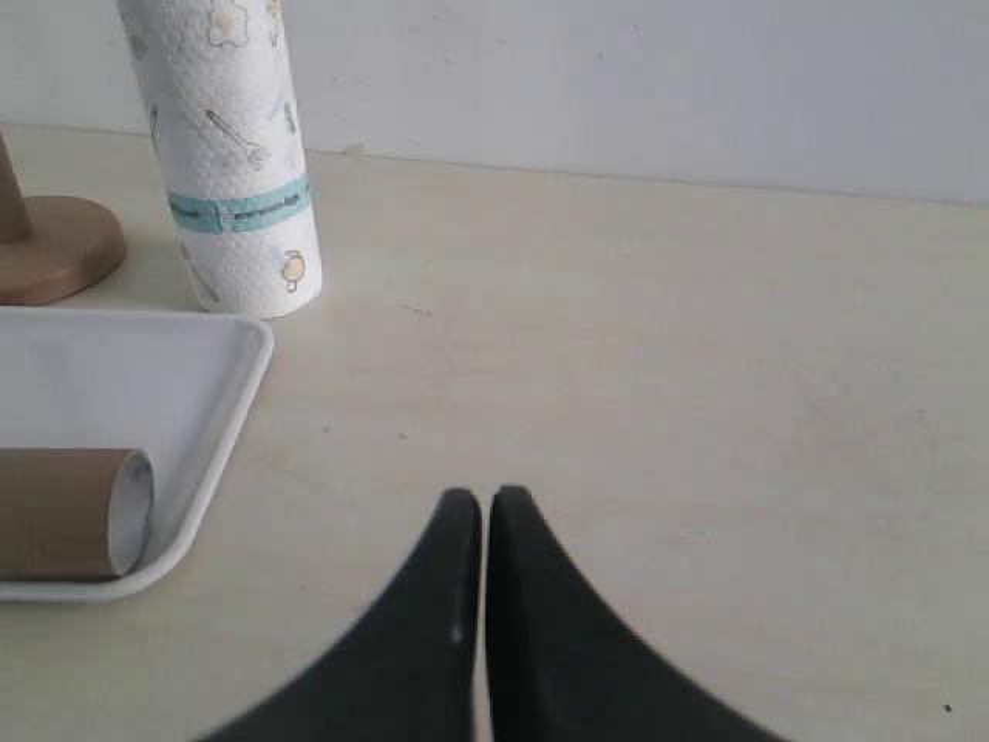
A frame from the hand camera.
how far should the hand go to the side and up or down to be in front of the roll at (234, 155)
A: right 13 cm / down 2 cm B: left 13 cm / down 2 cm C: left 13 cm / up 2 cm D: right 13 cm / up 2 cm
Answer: C
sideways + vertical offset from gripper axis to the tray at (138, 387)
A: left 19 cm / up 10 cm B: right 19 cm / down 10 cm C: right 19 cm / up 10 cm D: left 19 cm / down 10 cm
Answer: D
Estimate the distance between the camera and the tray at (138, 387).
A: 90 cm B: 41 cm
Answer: B
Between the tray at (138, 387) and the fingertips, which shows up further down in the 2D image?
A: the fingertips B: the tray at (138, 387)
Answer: A
